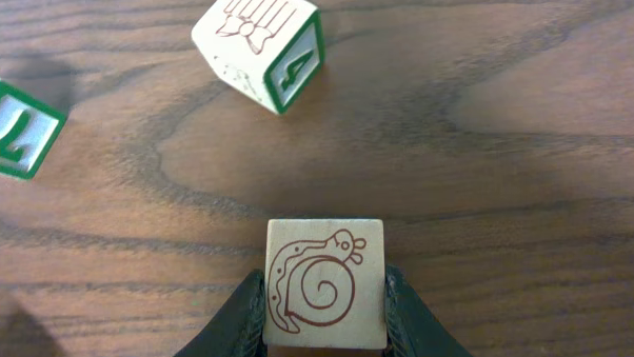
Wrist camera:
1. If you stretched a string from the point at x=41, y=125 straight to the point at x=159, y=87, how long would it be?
approximately 4.7 cm
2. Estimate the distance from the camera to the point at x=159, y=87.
approximately 13.8 cm
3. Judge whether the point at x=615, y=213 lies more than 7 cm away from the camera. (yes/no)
yes
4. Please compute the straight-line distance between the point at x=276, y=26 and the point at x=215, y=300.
approximately 9.1 cm
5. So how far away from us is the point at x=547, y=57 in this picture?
approximately 12.5 cm
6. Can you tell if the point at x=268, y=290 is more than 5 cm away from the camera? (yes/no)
yes
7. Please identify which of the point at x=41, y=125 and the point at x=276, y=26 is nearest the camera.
the point at x=276, y=26
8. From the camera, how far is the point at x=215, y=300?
approximately 11.5 cm
